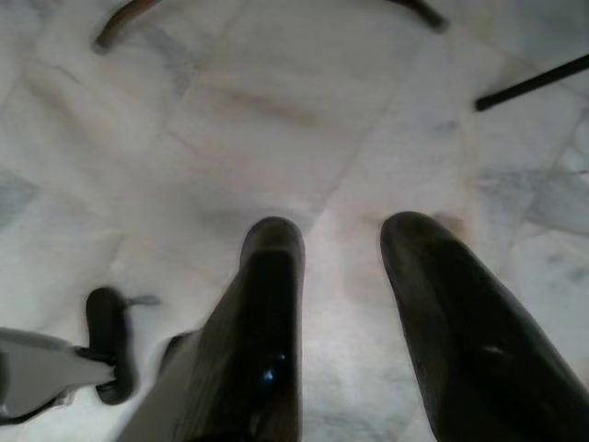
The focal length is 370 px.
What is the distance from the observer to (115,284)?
0.646 meters

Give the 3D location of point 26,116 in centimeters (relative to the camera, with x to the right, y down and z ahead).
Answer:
(-47.6, -17.8, 66.2)

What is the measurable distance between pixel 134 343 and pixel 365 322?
0.402m

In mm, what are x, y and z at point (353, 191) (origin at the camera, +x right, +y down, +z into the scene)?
(105, -44, 659)

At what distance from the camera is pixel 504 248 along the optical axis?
65.9cm

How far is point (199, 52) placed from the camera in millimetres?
665

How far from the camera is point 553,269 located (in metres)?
0.657

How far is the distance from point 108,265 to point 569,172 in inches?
32.82

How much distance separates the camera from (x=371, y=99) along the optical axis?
665 mm

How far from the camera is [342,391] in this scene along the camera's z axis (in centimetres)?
64.0

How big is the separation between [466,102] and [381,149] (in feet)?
0.583

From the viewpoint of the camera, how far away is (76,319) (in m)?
0.646

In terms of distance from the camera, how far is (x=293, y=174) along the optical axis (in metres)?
0.660

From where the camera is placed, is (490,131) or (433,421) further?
(490,131)

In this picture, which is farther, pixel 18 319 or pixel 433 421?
pixel 18 319

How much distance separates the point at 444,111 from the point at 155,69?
522 mm

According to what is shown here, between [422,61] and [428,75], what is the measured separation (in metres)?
0.029

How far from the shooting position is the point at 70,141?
2.165 ft

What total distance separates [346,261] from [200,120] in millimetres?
360

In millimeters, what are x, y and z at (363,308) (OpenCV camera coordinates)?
(120, 158, 647)
